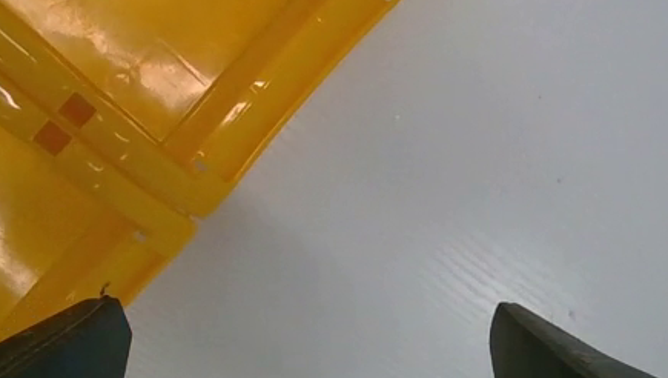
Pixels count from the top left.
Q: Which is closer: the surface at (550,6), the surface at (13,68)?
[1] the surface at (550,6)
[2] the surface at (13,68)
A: 2
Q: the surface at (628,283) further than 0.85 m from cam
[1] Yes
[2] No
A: 2
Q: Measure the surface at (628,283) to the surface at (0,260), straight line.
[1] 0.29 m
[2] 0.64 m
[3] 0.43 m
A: 1
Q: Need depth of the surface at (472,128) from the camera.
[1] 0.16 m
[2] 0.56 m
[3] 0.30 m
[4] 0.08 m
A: 3
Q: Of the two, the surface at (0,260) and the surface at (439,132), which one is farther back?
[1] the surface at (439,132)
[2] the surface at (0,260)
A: 1
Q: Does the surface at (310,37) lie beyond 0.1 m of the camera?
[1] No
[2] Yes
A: 2
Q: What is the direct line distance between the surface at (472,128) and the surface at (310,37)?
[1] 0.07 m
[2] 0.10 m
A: 2
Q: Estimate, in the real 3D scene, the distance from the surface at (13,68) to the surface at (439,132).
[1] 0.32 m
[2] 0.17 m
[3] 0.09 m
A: 2
